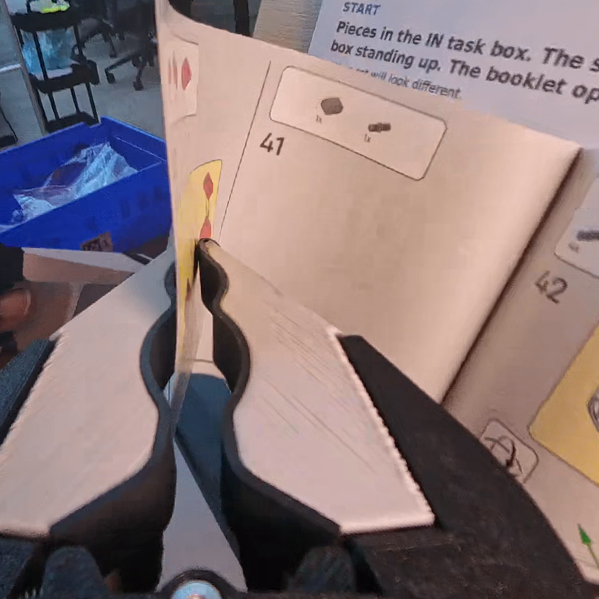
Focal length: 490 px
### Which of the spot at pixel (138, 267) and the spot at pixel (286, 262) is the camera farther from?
spot at pixel (138, 267)

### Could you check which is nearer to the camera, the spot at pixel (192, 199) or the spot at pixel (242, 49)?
spot at pixel (192, 199)

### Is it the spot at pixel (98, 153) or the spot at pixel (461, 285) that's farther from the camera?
spot at pixel (98, 153)

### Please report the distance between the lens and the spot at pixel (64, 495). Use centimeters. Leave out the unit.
6.2

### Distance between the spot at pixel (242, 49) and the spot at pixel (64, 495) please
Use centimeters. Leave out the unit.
15.8

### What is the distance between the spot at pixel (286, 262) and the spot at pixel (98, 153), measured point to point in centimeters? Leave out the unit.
56.3

